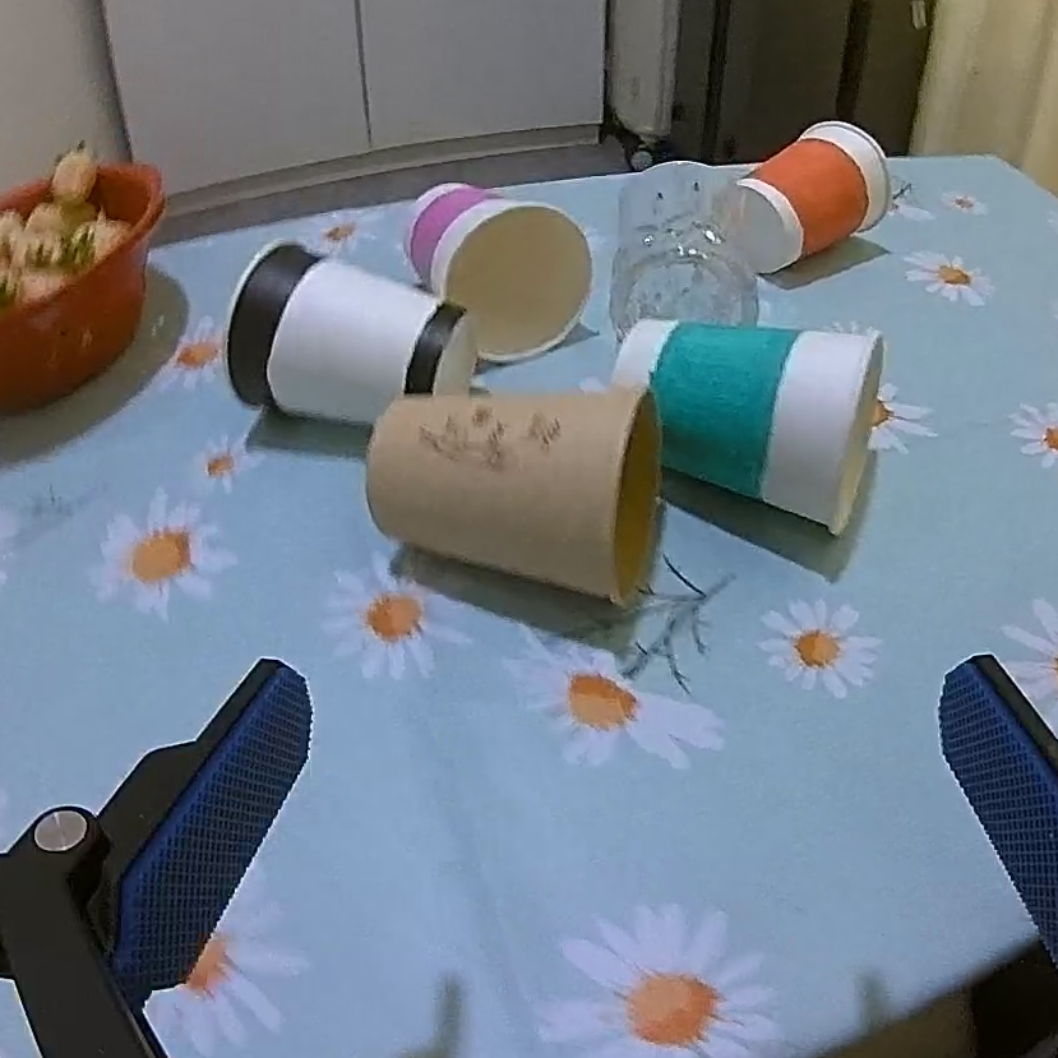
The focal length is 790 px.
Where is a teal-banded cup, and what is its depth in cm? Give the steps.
Location: (765, 409)
Opposite edges: (730, 490), (754, 327)
Apparent span = sqrt((754 - 730)^2 + (490 - 327)^2) = 165 px
True span: about 5.9 cm
Depth = focal length * true span / apparent span = 790 * 5.9 / 165 = 28.2 cm
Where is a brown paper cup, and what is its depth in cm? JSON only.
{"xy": [545, 489], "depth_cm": 23.1}
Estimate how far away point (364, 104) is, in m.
1.430
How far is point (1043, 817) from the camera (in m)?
0.077
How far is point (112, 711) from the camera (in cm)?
21.7
